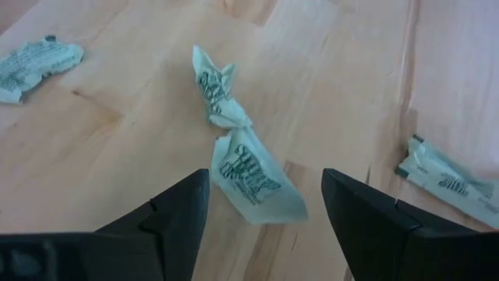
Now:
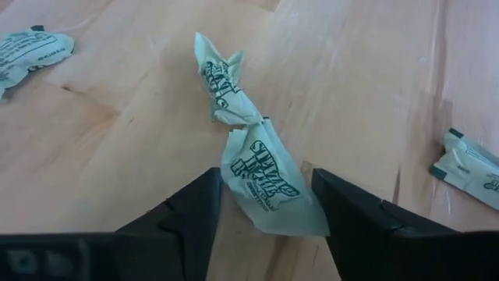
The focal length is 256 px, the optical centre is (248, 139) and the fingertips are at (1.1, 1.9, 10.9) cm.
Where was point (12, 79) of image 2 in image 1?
[29, 84]
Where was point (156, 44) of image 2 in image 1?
[157, 55]
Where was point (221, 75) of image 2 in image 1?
[215, 84]
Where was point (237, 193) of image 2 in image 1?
[227, 192]
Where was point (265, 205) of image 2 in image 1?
[252, 199]
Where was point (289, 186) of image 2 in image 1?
[272, 181]
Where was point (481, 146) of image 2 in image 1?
[437, 150]
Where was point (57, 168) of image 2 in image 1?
[67, 164]
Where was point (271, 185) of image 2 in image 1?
[256, 182]
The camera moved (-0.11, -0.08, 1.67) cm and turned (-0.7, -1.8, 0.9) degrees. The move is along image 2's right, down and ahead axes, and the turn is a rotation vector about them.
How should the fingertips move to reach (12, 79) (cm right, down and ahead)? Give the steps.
Same point in image 1: (29, 84)
Lens distortion: small
Corrected for the turn = (29, 84) rotated by (0.7, 1.8, -0.9) degrees = (41, 85)
Shift in x = 41 - 12 = 29 px
Pixels from centre = 41 - 248 = -207 px
Depth = (focal length · move right - pixels from centre · move ahead) / shift = (256 · (-0.11) - (-207) · 1.67) / 29 = (-28.16 - (-345.69)) / 29 = 317.53 / 29 = 10.9 cm
Right of the camera ≈ -10.2 cm
Down from the camera ≈ -2.6 cm
From the fingertips = (right, down, depth) - fingertips = (-10.2, -2.6, 10.9) - (1.1, 1.9, 10.9) = (-11.3, -4.5, 0.0) cm
Between the fingers? no
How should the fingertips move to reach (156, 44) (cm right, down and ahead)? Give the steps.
Same point in image 1: (157, 55)
Lens distortion: small, but the shift is too small to rely on once the turn is undone
Estimated depth ≈ 13.3 cm
Right of the camera = (x - centre x) · depth / focal length = (156 - 248) · 13.3 / 256 = -4.8 cm
Down from the camera = (y - centre y) · depth / focal length = (44 - 139) · 13.3 / 256 = -4.9 cm
From the fingertips = (right, down, depth) - fingertips = (-4.8, -4.9, 13.3) - (1.1, 1.9, 10.9) = (-5.9, -6.8, 2.4) cm
Between the fingers? no
